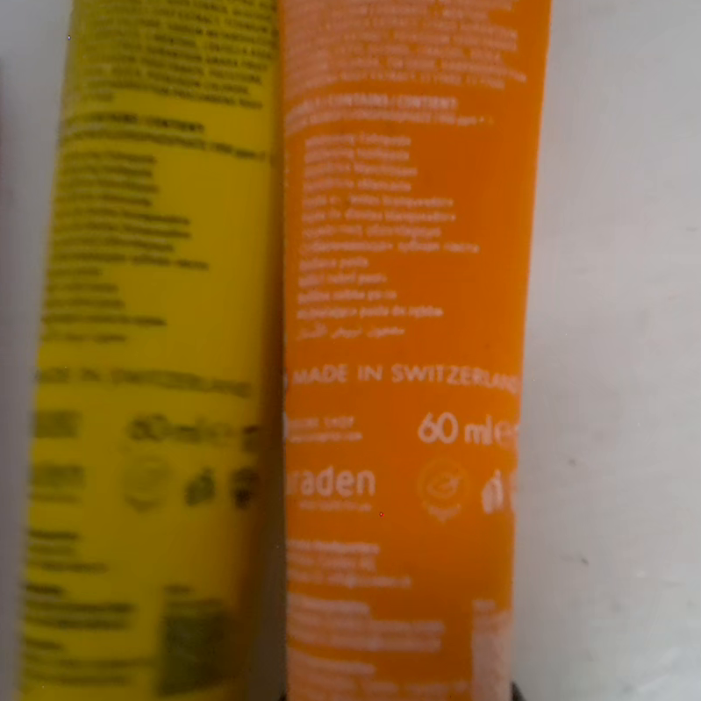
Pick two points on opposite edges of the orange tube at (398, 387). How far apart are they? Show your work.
True span ≈ 3.4 cm
Opposite edges: (285, 387), (522, 387)
Apparent span = 522 − 285 = 237 px
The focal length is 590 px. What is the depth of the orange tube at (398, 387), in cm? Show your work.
Distance from the camera = focal length × true span ÷ apparent span = 590 × 3.4 ÷ 237 = 8.5 cm
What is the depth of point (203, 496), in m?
0.09
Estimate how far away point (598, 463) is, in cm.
9.9
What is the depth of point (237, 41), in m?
0.09
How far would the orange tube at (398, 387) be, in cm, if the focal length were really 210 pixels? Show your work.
Distance from the camera = focal length × true span ÷ apparent span = 210 × 3.4 ÷ 237 = 3.0 cm
